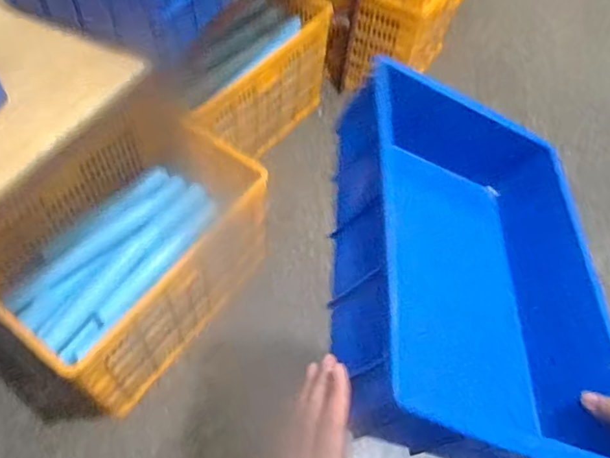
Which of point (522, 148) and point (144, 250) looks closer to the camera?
point (522, 148)

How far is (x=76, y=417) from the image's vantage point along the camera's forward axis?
1266mm

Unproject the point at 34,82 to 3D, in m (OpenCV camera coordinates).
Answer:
(-0.491, -0.266, 0.896)

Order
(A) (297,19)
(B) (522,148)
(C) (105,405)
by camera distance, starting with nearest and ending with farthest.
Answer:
(B) (522,148)
(C) (105,405)
(A) (297,19)

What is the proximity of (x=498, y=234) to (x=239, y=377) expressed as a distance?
2.972 ft

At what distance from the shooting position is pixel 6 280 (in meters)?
1.156

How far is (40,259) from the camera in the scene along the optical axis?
124.0 cm

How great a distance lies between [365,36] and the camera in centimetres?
175.6

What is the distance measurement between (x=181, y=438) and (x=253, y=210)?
1.971 ft

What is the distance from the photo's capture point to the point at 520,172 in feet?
2.216

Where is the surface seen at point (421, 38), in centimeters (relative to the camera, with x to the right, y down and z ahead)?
(37.6, -62.1, 169.8)

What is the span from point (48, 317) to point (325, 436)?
1.090 metres

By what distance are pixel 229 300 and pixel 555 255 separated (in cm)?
94.4

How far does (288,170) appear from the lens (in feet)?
5.914

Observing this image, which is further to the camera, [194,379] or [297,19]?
[297,19]

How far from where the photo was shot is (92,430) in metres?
1.252

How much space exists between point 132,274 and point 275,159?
27.05 inches

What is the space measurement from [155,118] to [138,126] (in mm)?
61

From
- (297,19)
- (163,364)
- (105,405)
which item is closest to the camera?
(105,405)

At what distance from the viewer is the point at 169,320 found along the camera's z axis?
118.1 cm

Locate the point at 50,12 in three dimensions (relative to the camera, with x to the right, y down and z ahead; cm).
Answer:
(-47.4, -40.3, 91.8)

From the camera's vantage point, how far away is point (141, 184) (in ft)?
4.884

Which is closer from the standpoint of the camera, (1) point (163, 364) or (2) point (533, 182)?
(2) point (533, 182)
